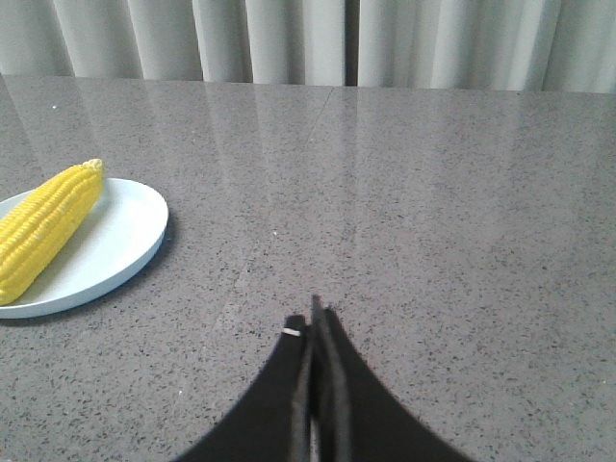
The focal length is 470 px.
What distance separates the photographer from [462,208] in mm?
450

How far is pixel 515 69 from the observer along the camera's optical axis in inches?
27.63

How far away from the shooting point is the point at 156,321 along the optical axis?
343 mm

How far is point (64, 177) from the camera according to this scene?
1.396ft

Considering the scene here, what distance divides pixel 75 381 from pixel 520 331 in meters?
0.293

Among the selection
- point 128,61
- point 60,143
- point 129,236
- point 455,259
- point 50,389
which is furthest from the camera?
point 128,61

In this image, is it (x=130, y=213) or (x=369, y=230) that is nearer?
(x=369, y=230)

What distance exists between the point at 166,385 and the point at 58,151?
41.1 cm

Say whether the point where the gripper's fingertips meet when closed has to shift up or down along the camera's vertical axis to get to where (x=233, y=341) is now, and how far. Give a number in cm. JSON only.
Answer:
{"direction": "down", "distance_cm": 5.1}

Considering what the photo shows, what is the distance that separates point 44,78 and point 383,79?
59.2 centimetres

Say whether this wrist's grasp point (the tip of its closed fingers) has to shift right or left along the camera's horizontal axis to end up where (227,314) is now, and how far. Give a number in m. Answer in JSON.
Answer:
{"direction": "left", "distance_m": 0.060}

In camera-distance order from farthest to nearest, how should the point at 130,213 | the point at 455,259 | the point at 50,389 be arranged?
the point at 130,213 → the point at 455,259 → the point at 50,389

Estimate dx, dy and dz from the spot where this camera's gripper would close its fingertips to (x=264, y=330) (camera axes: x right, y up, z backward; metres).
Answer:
(-0.032, -0.046, -0.216)

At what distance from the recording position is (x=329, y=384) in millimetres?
81

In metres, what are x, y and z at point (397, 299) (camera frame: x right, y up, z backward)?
(0.068, -0.059, -0.352)

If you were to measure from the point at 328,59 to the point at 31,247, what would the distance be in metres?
0.527

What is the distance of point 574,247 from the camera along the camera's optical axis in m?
0.394

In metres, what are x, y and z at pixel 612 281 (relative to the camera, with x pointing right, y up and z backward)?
(0.231, -0.046, -0.360)

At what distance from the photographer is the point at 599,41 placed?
661 mm

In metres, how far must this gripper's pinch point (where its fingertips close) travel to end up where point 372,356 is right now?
0.206

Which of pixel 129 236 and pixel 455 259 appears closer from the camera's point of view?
pixel 455 259

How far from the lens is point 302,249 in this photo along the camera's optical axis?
1.333ft

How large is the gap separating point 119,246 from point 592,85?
26.68 inches

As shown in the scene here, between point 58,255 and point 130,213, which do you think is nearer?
point 58,255

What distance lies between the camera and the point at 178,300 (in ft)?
1.183

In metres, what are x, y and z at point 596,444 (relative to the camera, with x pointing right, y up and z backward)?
(0.156, -0.121, -0.256)

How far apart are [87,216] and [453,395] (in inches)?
14.18
